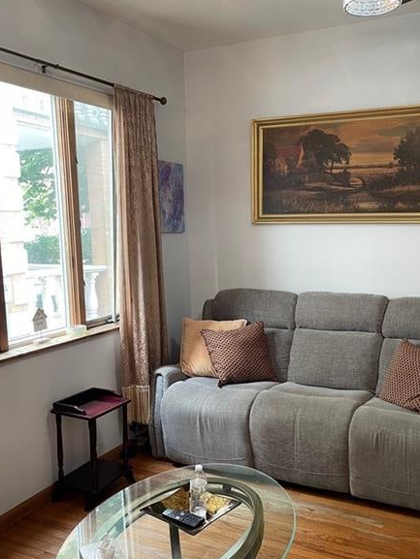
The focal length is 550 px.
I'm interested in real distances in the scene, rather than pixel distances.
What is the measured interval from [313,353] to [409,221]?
107cm

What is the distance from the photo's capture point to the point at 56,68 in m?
2.95

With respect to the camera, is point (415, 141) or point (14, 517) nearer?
point (14, 517)

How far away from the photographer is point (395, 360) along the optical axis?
3085 millimetres

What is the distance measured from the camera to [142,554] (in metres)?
1.85

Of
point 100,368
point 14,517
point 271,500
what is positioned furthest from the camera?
point 100,368

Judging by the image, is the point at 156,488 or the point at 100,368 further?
the point at 100,368

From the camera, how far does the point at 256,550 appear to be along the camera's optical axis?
185 cm

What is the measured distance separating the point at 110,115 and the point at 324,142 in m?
1.44

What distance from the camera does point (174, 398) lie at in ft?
10.8

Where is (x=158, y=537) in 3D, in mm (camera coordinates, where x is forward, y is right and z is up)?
(1935, -185, -927)

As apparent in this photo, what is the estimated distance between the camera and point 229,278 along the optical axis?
4221mm

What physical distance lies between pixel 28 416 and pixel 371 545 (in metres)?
1.82

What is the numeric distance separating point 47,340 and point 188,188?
1.77 metres

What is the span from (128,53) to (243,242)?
1.50m

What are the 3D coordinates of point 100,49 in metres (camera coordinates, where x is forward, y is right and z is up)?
(3.37, -0.65, 1.37)

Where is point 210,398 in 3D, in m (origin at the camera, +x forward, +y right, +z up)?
(3.19, 0.01, -0.70)

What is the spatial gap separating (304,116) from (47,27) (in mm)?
1740

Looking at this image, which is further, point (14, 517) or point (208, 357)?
point (208, 357)

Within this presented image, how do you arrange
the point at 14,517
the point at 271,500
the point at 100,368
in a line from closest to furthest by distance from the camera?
the point at 271,500 < the point at 14,517 < the point at 100,368

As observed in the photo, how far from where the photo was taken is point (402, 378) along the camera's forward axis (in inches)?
116

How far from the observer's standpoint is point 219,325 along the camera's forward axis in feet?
12.1

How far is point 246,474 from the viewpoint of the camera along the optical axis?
238 cm
